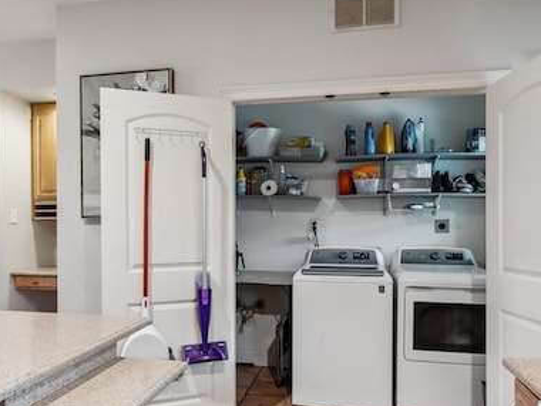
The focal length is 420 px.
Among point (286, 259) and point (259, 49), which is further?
point (286, 259)

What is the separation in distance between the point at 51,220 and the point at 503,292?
3534 millimetres

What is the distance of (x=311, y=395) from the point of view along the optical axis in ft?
8.87

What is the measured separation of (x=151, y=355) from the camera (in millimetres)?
2140

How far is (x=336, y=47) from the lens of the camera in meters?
2.49

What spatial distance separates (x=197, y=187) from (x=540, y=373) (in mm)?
1809

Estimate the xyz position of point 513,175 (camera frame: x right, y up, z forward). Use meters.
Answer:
(1.15, 0.12, 2.01)

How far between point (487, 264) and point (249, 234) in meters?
1.99

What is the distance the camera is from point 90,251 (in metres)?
2.72

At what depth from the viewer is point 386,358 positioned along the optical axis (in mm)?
2613

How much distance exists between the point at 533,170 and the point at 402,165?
143 cm

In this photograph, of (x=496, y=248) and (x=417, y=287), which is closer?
(x=496, y=248)

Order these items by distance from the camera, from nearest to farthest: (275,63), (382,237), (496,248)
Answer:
1. (496,248)
2. (275,63)
3. (382,237)

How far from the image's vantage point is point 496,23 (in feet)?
7.67

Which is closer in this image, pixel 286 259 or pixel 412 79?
pixel 412 79

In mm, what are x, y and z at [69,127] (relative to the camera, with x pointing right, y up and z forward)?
(-1313, 486, 2769)

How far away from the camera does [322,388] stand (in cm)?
269

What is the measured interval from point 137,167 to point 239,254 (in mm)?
1548

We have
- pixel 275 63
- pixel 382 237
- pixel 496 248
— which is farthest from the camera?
pixel 382 237

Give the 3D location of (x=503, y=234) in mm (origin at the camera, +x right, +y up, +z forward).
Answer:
(1146, -158, 2066)

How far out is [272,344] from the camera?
3.60 m

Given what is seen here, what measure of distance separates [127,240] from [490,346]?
2.01 m

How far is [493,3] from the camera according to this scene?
2349 mm
